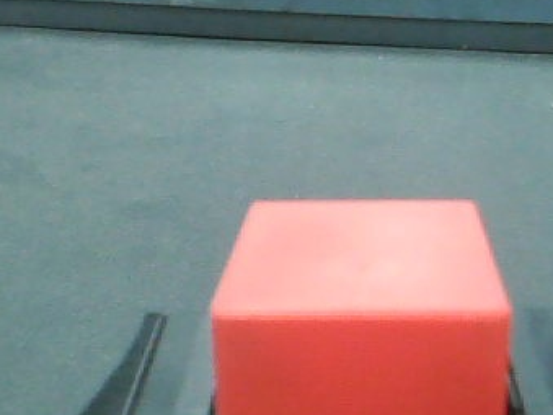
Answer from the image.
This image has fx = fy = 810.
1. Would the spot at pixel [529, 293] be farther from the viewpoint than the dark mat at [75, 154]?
no
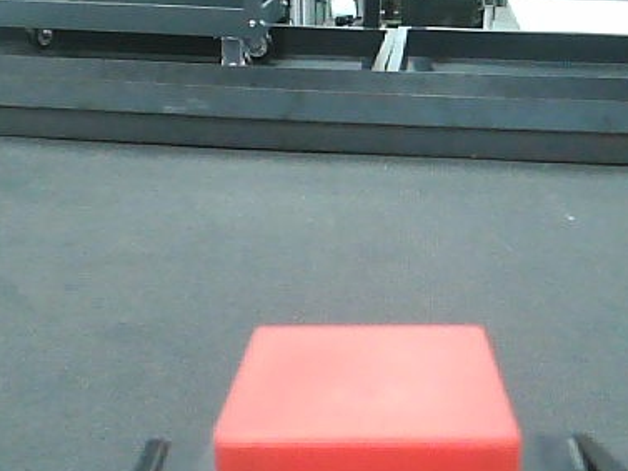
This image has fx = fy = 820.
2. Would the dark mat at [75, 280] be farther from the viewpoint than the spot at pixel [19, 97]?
no
